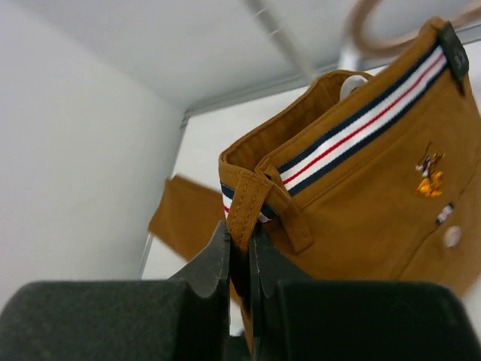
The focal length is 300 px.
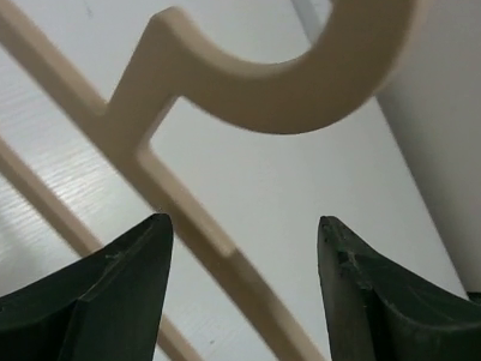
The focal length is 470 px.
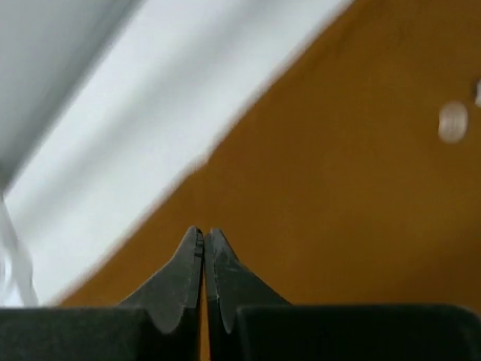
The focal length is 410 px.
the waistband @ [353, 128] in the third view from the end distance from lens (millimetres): 147
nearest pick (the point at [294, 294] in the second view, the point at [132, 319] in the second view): point at [132, 319] in the second view
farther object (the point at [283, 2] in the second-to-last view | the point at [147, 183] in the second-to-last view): point at [283, 2] in the second-to-last view
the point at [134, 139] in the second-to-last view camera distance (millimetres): 148
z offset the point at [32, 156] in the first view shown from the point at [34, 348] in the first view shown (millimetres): 734
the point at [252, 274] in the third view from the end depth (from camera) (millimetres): 85
